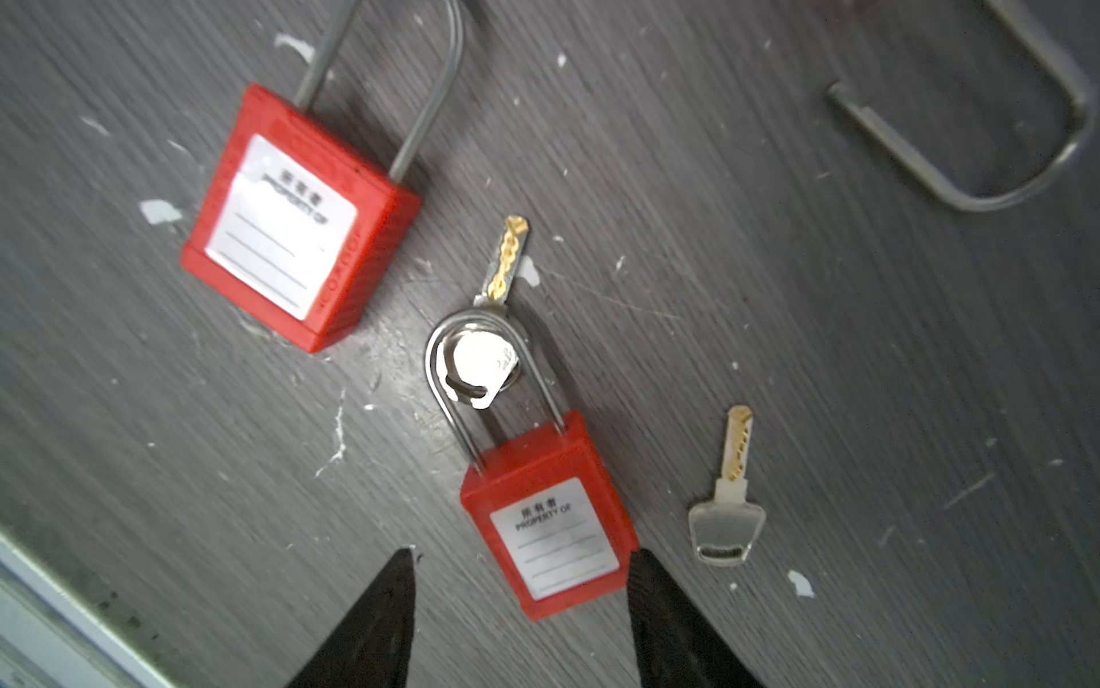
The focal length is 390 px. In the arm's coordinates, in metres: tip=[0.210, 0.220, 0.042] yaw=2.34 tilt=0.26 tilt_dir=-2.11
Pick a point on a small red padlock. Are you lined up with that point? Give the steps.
Small red padlock: at (540, 497)
Spot straight below the gripper: (524, 527)
Offset right in the image ~ 0.004 m
Offset up in the image ~ 0.009 m
Image right, in the arm's axes = (cos(yaw), sin(yaw)) = (cos(2.34), sin(2.34)) = (-0.696, 0.718)
Image up, in the arm's axes = (-sin(yaw), cos(yaw)) = (-0.718, -0.696)
Move = offset right * image right + offset up * image up = 0.004 * (-0.696, 0.718) + 0.009 * (-0.718, -0.696) = (-0.009, -0.003) m
New position = tip + move = (0.210, 0.220) + (-0.009, -0.003) = (0.201, 0.217) m
Length of the move = sqrt((-0.009)**2 + (-0.003)**2) = 0.009 m
Lined up (within 0.02 m)? 0.009 < 0.02, so yes
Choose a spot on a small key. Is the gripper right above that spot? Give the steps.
Small key: at (723, 522)
Spot straight below the gripper: (524, 527)
Offset right in the image ~ 0.064 m
Offset up in the image ~ -0.009 m
Image right, in the arm's axes = (cos(yaw), sin(yaw)) = (cos(2.34), sin(2.34)) = (-0.696, 0.718)
Image up, in the arm's axes = (-sin(yaw), cos(yaw)) = (-0.718, -0.696)
Move = offset right * image right + offset up * image up = 0.064 * (-0.696, 0.718) + (-0.009) * (-0.718, -0.696) = (-0.038, 0.052) m
New position = tip + move = (0.210, 0.220) + (-0.038, 0.052) = (0.172, 0.272) m
Length of the move = sqrt((-0.038)**2 + 0.052**2) = 0.064 m
Lined up (within 0.02 m)? 0.064 >= 0.02, so no
